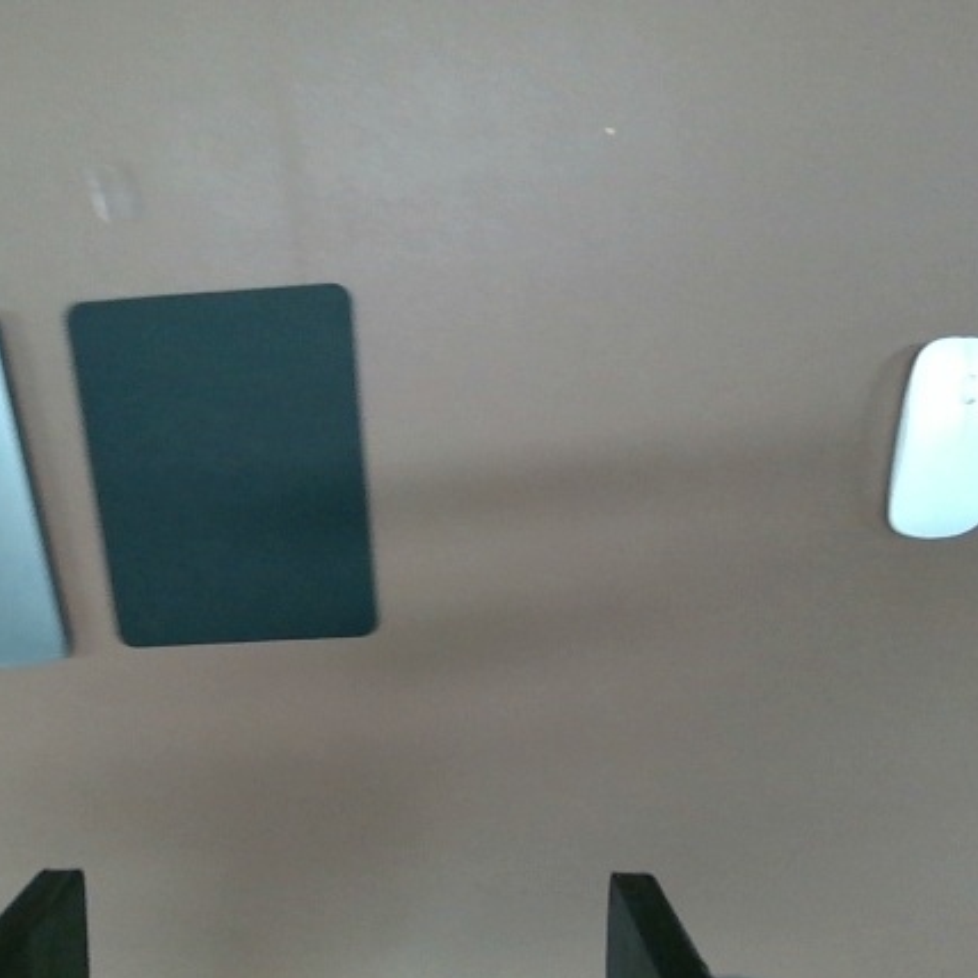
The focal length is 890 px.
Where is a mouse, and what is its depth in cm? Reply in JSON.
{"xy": [954, 439], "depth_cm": 48.3}
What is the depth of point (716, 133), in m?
0.458
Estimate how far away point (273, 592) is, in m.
0.538
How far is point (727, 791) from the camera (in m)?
0.569
